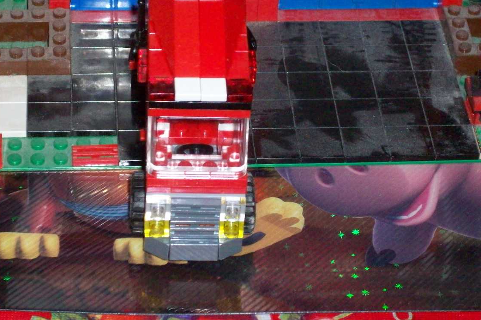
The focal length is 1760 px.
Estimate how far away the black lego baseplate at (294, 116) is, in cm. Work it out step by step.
Edges: (27, 96), (462, 96)
True span ≈ 16.1 cm
Span in the image = 462 − 27 = 435 px
Distance = focal length × true span / span in the image = 1760 × 16.1 / 435 = 65.1 cm
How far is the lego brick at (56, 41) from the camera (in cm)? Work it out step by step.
Edges: (49, 9), (50, 74)
True span ≈ 2.5 cm
Span in the image = √((50 − 49)² + (74 − 9)²) = 65 px
Distance = focal length × true span / span in the image = 1760 × 2.5 / 65 = 67.7 cm
